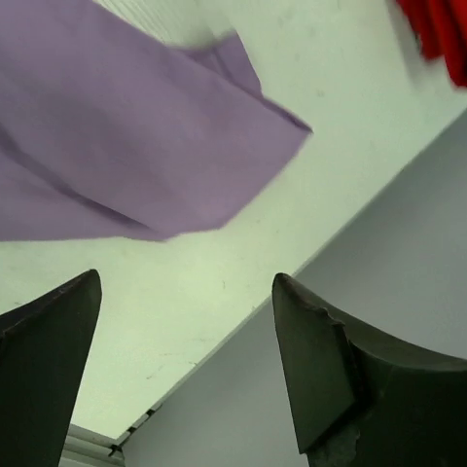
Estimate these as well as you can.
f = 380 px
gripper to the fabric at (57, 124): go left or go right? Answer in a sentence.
To grasp the fabric at (57, 124), the jaws have to slide left.
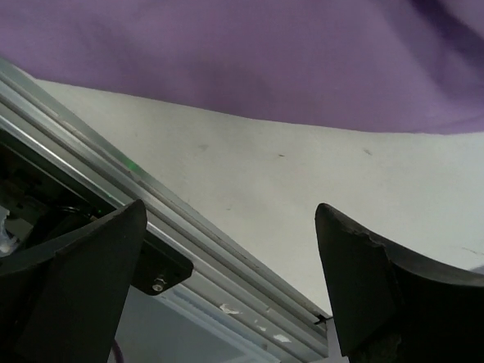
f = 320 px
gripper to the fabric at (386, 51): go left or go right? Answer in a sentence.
To grasp the fabric at (386, 51), the jaws have to slide right.
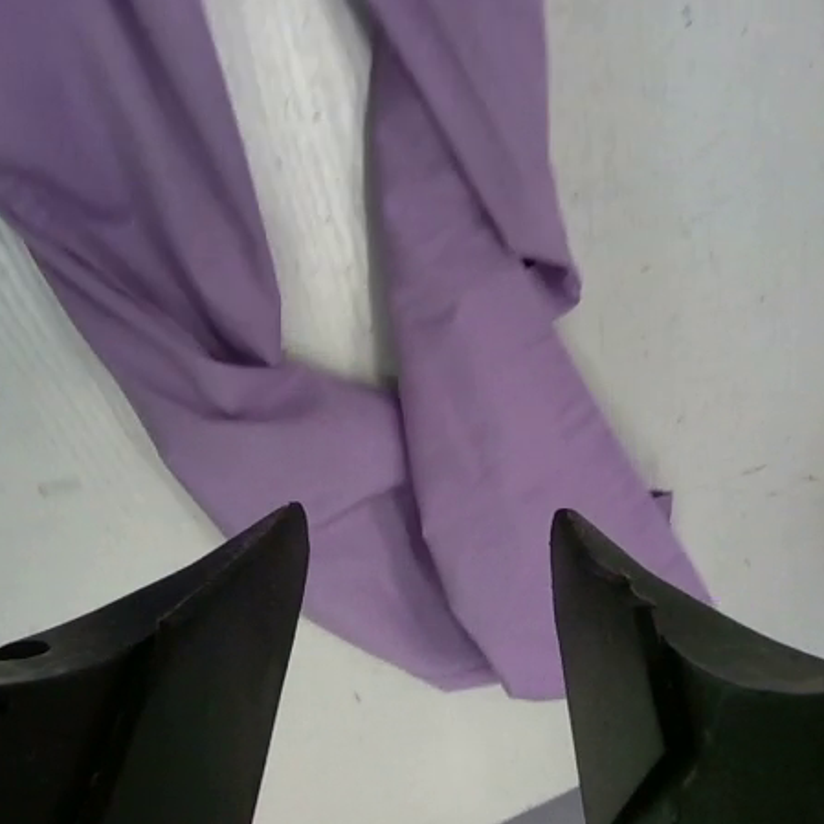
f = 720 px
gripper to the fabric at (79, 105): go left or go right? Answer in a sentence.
To grasp the fabric at (79, 105), the jaws have to slide left.
